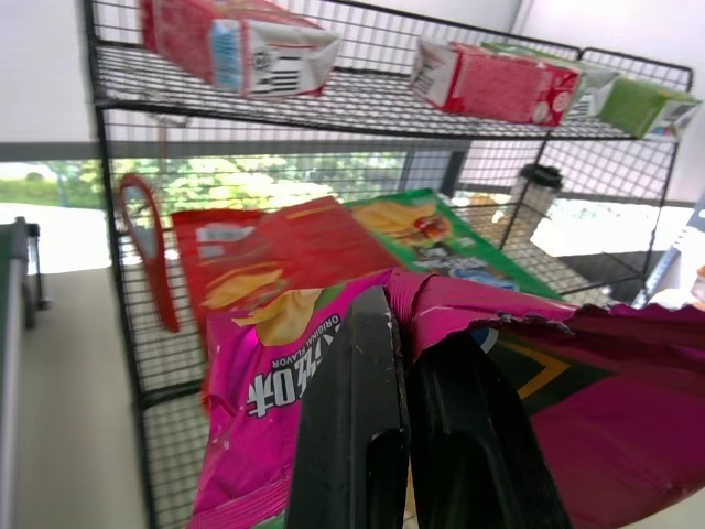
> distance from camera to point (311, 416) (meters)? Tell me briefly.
Around 0.064 m.
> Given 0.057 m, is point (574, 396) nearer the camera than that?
no
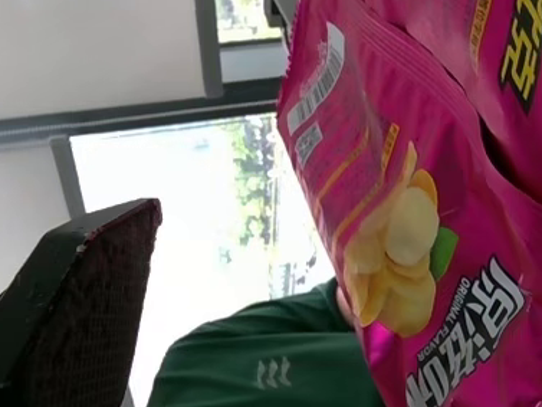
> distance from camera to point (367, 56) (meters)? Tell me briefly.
Around 0.153 m.
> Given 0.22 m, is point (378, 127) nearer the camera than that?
yes
